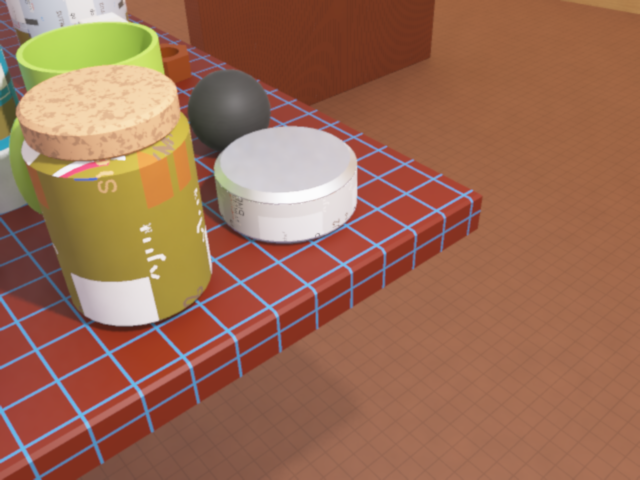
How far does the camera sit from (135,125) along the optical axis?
10.54 inches

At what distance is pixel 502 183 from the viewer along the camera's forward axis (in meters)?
1.65

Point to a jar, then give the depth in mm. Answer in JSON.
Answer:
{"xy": [118, 191], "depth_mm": 276}

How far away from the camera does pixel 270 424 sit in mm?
1088

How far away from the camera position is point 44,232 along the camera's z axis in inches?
15.53

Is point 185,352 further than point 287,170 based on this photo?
No

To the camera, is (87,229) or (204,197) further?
(204,197)

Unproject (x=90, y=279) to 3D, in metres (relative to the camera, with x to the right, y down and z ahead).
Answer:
(-0.107, 0.018, 0.306)

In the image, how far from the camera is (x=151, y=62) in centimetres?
35.9

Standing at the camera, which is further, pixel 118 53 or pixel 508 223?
pixel 508 223

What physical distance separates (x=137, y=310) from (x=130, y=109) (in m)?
0.10

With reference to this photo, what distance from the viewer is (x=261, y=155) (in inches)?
15.42

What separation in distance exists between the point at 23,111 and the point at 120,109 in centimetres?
4.1

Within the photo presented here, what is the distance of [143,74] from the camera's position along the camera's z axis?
11.92 inches

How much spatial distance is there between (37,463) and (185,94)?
34.3 centimetres

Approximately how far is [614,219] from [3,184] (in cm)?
141.6

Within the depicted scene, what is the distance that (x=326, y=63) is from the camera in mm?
1978

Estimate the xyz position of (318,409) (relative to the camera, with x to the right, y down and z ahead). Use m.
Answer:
(-0.003, 0.286, 1.110)
